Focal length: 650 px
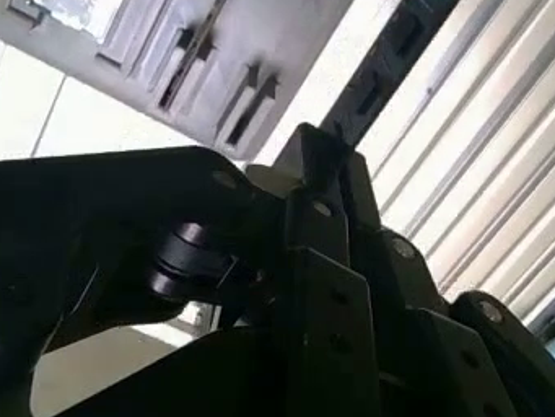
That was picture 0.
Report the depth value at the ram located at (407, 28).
About 14.2 cm.
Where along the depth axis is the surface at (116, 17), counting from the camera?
About 28.9 cm.
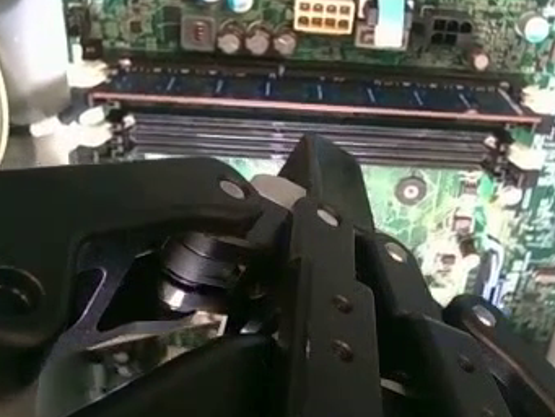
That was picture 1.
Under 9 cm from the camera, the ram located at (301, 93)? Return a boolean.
False
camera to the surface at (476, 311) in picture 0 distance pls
About 11.2 cm.
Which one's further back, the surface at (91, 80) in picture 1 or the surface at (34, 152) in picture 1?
The surface at (34, 152) in picture 1.
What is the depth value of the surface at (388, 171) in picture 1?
About 24.0 cm.
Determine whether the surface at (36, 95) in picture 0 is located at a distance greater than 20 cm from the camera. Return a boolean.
True
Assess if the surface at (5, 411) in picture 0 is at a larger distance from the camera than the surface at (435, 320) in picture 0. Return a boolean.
False
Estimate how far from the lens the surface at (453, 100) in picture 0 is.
About 32.2 cm.
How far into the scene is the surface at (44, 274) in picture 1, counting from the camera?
About 7.5 cm.
